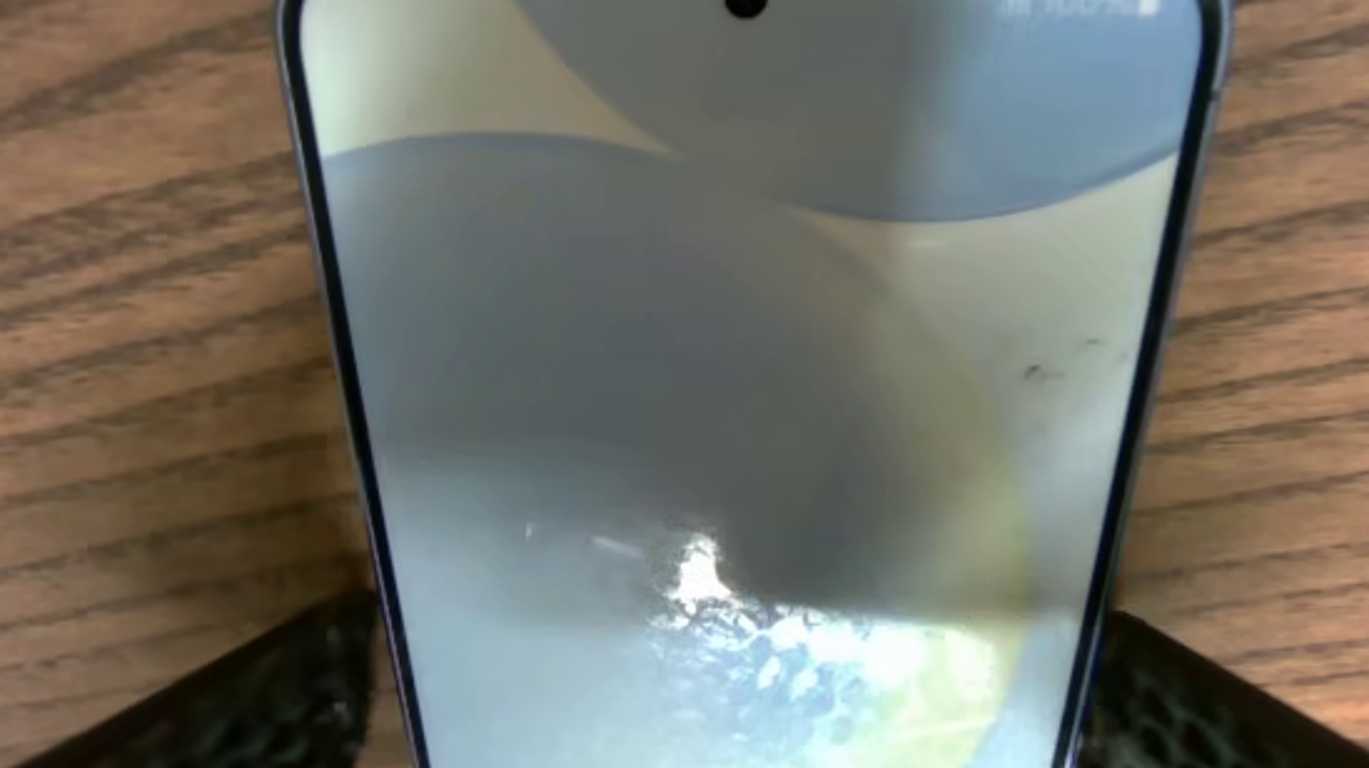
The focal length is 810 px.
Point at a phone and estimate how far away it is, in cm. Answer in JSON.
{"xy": [751, 170], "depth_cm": 6.7}
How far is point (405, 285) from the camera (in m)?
0.071
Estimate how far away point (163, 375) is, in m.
0.084
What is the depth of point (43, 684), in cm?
9.9
